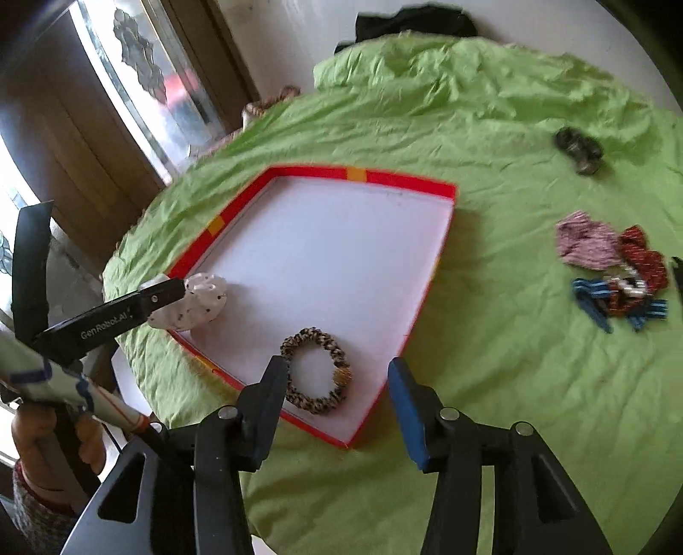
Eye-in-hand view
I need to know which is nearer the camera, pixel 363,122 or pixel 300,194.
pixel 300,194
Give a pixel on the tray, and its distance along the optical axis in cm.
401,177, 26.9 cm
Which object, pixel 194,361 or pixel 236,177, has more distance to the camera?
pixel 236,177
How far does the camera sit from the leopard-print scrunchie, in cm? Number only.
18.3
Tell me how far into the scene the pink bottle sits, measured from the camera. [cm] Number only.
Can't see any pink bottle.
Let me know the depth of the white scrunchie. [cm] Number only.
20.9
